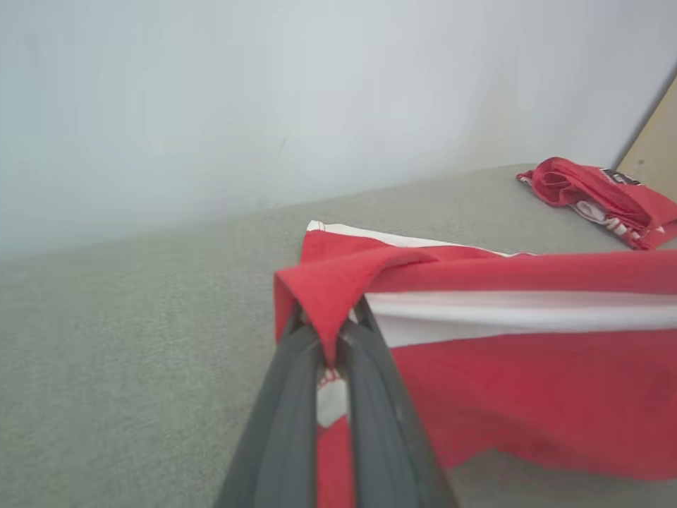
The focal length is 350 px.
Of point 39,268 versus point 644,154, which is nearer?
point 39,268

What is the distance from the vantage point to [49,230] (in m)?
0.415

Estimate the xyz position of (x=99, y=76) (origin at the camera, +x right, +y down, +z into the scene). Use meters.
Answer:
(-0.267, -0.200, 0.366)

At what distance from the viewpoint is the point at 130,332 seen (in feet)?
0.742

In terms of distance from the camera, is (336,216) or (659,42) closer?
(336,216)

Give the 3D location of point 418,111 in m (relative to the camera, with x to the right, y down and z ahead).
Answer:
(0.144, -0.258, 0.638)

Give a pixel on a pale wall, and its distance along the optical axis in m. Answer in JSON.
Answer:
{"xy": [219, 106], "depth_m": 0.452}

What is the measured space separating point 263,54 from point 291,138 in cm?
12.1

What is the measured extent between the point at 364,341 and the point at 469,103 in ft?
2.405

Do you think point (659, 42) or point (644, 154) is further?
point (644, 154)

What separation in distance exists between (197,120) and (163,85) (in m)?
0.057

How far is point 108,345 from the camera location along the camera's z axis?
0.215 meters

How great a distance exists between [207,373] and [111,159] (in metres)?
0.349

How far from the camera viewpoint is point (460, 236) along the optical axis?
40.7 cm

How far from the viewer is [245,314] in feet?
0.839

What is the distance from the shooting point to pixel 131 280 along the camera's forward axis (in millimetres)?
269

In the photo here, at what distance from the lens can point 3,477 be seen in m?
0.145

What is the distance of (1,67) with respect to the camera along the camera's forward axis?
31.5cm
